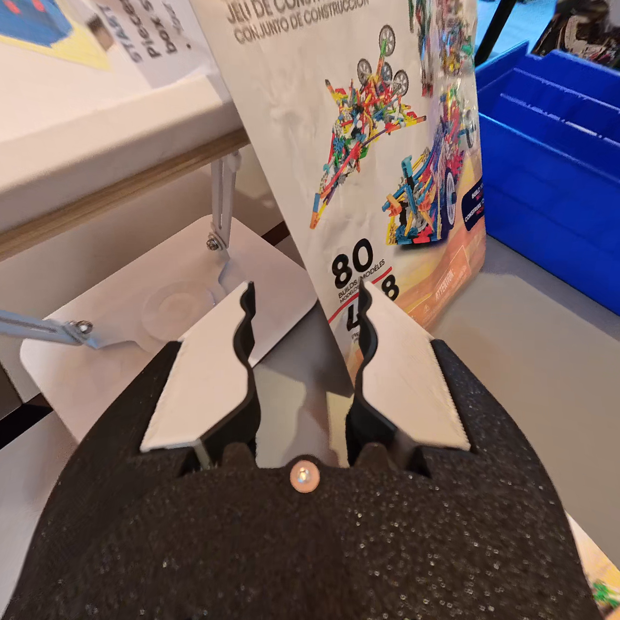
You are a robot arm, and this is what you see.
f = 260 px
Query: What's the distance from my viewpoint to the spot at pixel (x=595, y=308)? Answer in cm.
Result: 26.9 centimetres.
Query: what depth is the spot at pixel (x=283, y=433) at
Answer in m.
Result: 0.202 metres.
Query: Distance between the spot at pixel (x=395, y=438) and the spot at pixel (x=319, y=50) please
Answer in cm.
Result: 13.9 centimetres.
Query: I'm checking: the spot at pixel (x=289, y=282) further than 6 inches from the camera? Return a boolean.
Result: True
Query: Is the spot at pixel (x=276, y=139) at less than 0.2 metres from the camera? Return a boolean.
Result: True
